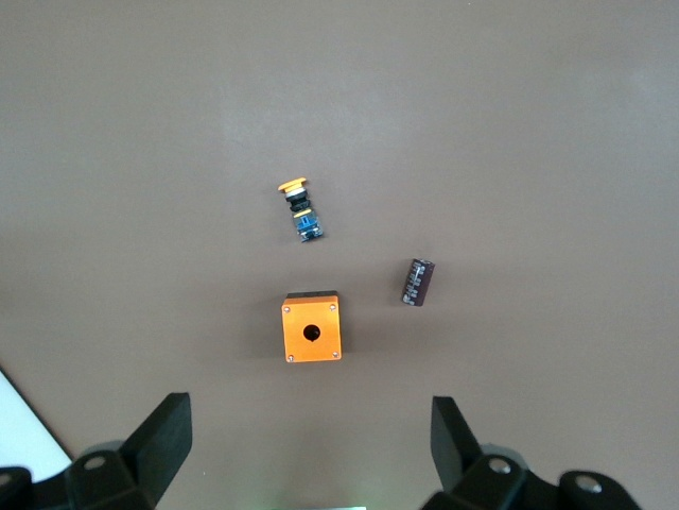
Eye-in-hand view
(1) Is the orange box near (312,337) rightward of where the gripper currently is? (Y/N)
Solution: N
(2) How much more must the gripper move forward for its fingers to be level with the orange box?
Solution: 363 mm
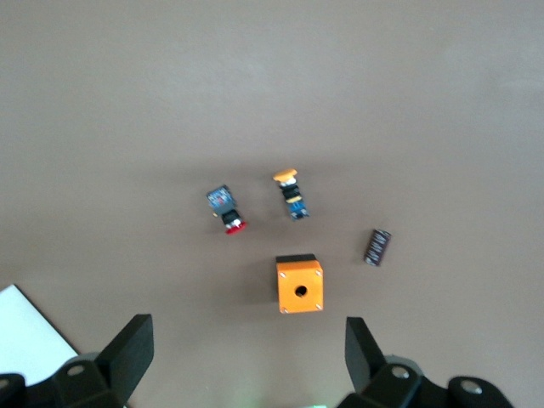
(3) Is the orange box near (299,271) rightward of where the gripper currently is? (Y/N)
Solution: Y
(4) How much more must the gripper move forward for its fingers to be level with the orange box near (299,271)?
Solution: 366 mm
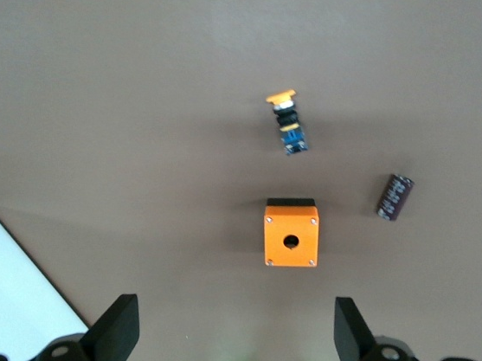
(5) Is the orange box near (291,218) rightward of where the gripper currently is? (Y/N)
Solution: Y
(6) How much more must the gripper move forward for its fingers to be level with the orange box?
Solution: 280 mm
